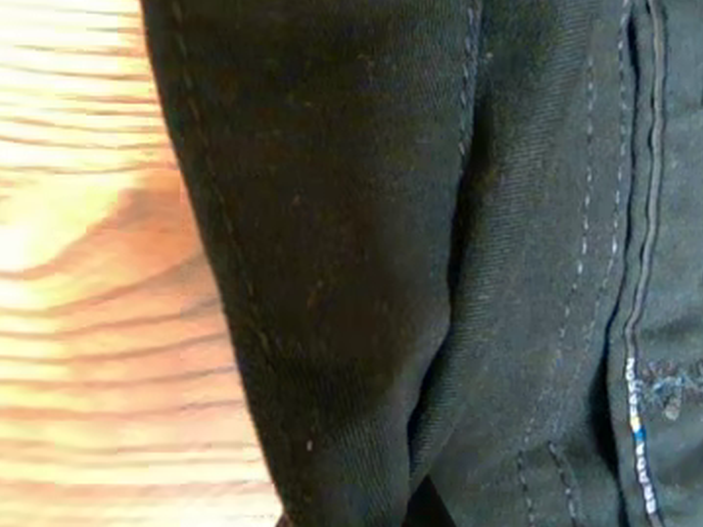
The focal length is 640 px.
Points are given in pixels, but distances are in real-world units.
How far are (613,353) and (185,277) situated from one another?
0.350ft

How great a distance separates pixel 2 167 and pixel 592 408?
0.155 m

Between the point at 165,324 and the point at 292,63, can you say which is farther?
the point at 165,324

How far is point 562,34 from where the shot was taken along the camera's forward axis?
13.5 centimetres

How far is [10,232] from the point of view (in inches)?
6.21

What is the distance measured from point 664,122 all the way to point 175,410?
0.457 ft

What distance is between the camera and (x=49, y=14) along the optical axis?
0.148 m

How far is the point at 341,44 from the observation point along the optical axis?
0.130 m

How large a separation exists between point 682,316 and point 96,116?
15.0 centimetres

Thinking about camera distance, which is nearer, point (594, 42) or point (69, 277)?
point (594, 42)

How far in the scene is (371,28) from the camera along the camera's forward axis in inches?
5.11

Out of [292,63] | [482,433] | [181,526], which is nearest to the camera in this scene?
[292,63]

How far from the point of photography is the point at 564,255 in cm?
14.4

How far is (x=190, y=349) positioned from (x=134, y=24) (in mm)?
79

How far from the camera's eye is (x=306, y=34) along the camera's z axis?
0.130 metres

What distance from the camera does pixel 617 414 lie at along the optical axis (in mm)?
153

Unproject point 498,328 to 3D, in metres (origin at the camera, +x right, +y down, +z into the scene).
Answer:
(0.033, 0.015, 0.142)

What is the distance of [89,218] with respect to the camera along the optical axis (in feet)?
0.514

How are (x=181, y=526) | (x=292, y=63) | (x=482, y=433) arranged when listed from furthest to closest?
(x=181, y=526) > (x=482, y=433) > (x=292, y=63)

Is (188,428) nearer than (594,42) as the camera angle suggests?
No

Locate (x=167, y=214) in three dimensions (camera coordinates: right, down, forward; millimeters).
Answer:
(-45, -12, 156)

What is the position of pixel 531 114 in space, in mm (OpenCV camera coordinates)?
(39, -32, 137)

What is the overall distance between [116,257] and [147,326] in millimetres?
19
